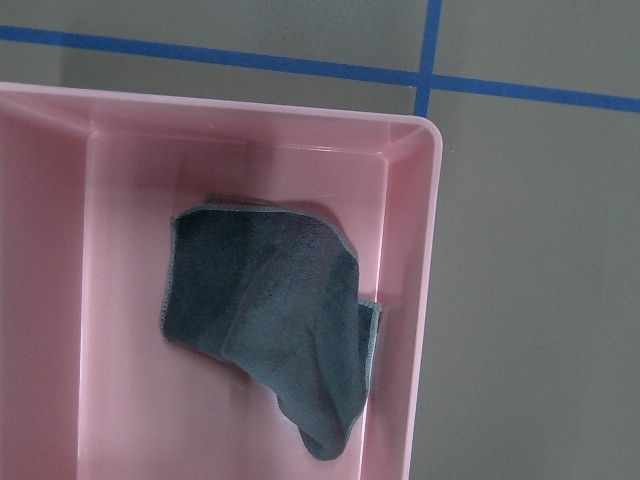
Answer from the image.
- In three-dimensional space, how far apart are point [483, 25] and the dark grey cloth seen at [269, 321]? Answer in a sentence.
- That's roughly 0.264 m.
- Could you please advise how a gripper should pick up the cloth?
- Pinch a raised fold of the fabric gently and lift it straight up, clear of the container's walls.
- Estimate the distance from the camera to the dark grey cloth seen at [269, 321]. Tell me briefly.
- Somewhere near 0.305 m.
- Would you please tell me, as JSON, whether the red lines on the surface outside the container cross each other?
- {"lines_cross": true, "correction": "The lines are blue, not red."}
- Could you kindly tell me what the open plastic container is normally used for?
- It is normally used for holding, storing or carrying items.
